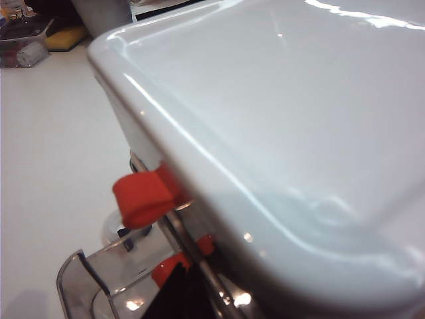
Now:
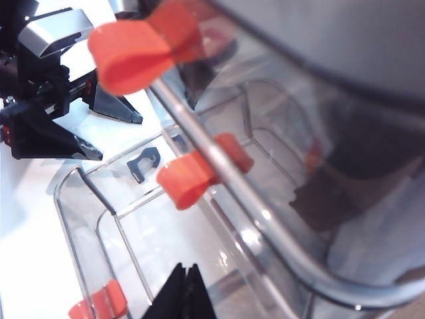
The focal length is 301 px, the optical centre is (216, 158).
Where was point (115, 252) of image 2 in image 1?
out of view
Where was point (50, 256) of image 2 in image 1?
out of view
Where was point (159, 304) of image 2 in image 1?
on the gripper
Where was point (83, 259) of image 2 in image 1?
out of view
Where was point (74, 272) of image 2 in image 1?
out of view
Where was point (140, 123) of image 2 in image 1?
hidden
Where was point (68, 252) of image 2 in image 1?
out of view
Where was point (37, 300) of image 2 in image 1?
out of view
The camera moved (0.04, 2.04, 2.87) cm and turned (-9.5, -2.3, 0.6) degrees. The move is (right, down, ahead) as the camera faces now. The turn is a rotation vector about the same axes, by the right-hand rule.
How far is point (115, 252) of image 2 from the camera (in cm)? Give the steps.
In image 1: out of view, so can't triangulate
Depth ≈ 27.6 cm
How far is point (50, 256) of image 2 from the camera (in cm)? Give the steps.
In image 1: out of view, so can't triangulate
Depth ≈ 28.3 cm
